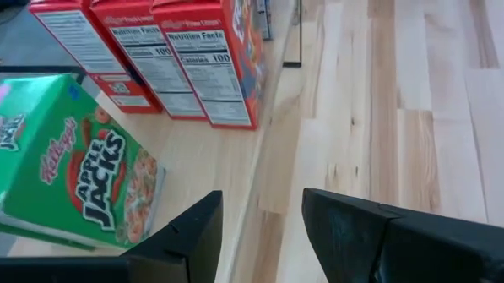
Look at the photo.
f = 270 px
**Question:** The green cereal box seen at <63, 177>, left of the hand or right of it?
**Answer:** Going by the photo, left.

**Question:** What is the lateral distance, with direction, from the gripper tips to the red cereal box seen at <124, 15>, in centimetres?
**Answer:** Roughly 8.0 cm left for the red cereal box seen at <124, 15>.

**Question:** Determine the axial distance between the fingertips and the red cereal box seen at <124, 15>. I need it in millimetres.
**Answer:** 91 mm or so.

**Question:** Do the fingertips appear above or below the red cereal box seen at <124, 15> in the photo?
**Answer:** The fingertips appear below the red cereal box seen at <124, 15> in the photo.

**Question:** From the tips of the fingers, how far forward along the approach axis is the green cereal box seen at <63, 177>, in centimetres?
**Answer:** That'd be 4.0 cm.

